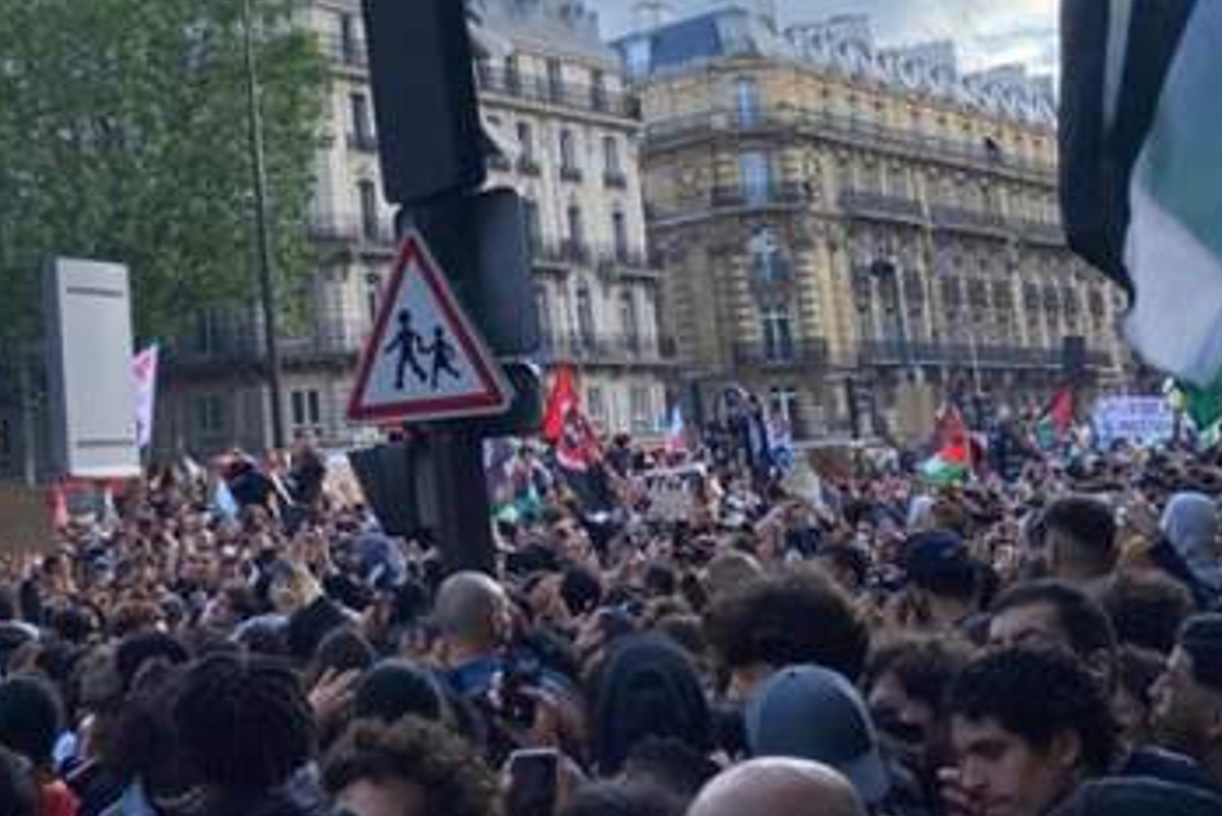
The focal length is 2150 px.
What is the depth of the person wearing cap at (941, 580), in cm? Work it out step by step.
Edge pixels: (941, 529), (941, 630)
Actual span ≈ 33.1 cm
Span in the image = 630 - 529 = 101 px
Distance = focal length · actual span / span in the image = 2150 · 33.1 / 101 = 704.6 cm
